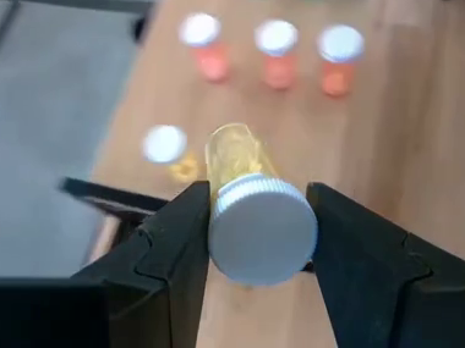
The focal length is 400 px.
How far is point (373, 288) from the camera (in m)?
0.069
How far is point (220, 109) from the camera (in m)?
0.333
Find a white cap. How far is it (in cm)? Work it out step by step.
Location: (263, 225)
Edge pixels: (253, 283), (274, 178)
Span in pixels = sqrt((274 - 253)**2 + (283 - 178)**2) = 107 px
Physical span ~ 2.6 cm
Distance from the camera = focal length * physical span / span in pixels = 400 * 2.6 / 107 = 9.7 cm
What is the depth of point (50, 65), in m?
1.684
